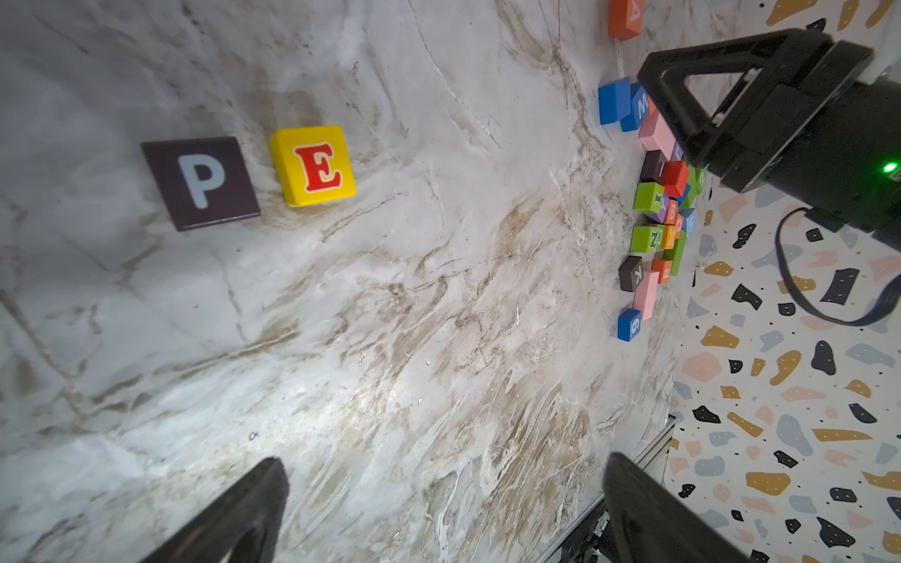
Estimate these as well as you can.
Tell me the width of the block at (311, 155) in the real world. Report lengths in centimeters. 3.1 cm
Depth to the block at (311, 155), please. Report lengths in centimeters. 13.6 cm
